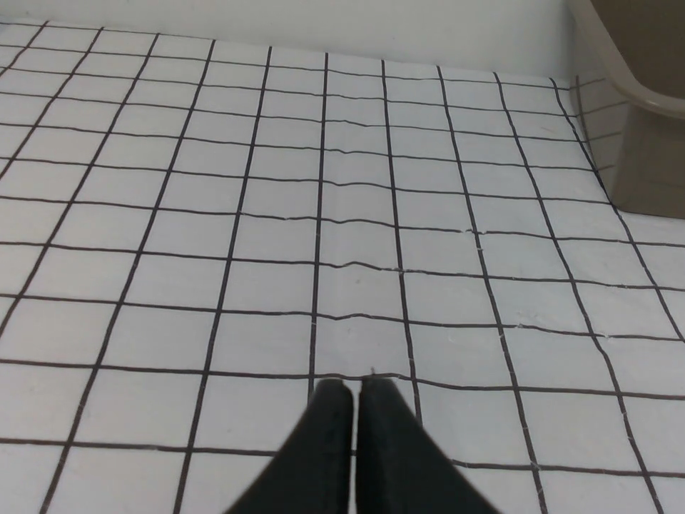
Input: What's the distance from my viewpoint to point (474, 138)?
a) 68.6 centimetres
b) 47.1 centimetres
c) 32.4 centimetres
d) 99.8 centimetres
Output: b
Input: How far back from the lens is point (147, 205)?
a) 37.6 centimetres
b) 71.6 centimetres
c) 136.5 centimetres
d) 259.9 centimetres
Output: a
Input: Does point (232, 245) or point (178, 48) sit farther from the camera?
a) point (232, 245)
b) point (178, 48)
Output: b
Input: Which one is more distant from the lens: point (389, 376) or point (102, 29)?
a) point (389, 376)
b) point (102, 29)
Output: b
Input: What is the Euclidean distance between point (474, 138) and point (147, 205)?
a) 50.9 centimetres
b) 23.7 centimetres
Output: b
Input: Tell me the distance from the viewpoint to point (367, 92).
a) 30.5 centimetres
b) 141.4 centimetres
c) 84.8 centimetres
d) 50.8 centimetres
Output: d
